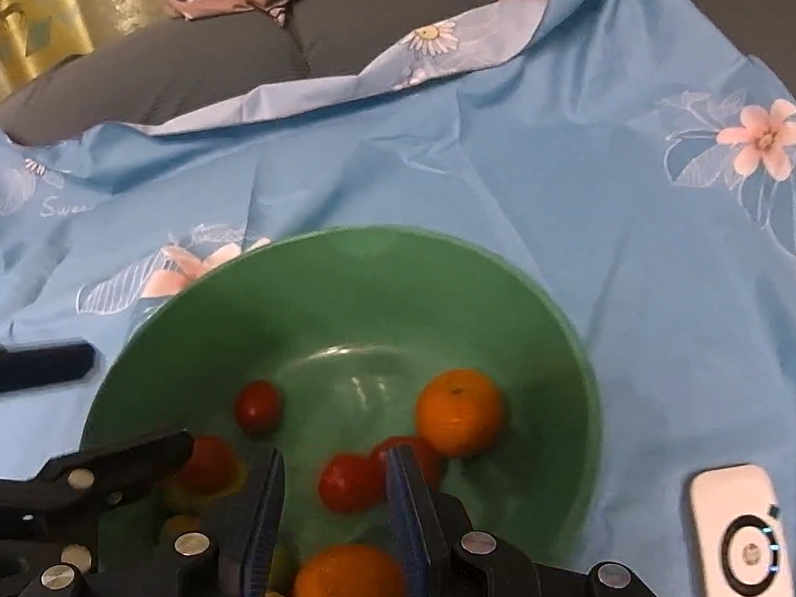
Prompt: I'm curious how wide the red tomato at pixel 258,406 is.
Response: 1.0 inches

